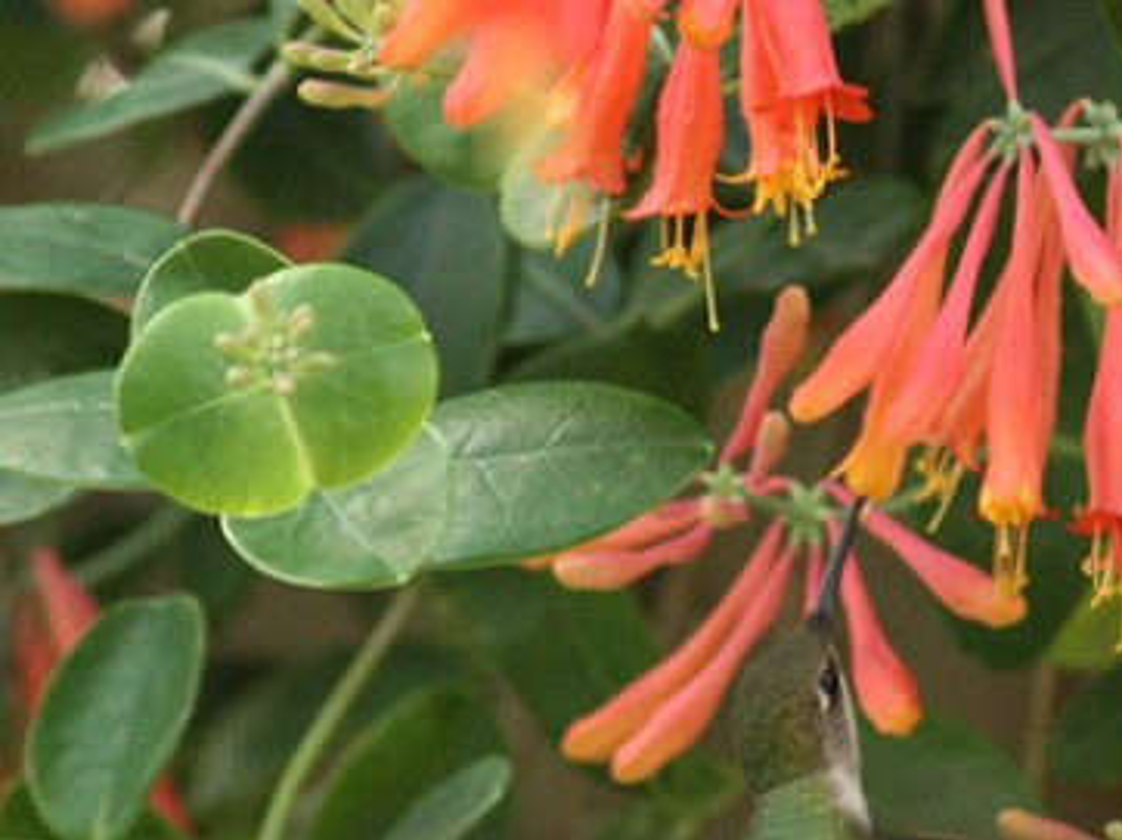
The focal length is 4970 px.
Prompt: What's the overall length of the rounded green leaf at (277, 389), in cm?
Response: 3.4 cm.

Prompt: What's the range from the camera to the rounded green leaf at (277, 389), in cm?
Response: 53.0 cm.

